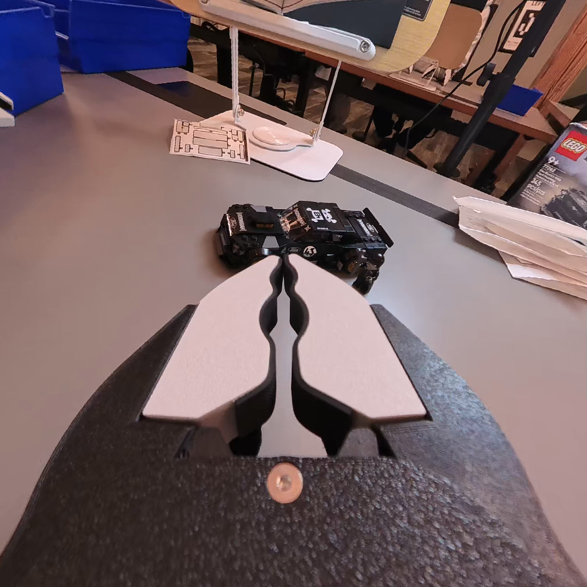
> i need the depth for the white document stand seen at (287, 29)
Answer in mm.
It's about 320 mm away.
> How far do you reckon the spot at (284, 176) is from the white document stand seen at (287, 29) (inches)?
Roughly 6.4 in.
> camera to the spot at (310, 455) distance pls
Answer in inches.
It's 7.0 in away.
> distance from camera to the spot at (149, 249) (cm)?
The camera is 25.4 cm from the spot at (149, 249).
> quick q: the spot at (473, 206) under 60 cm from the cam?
Yes.
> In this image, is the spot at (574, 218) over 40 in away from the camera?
No.
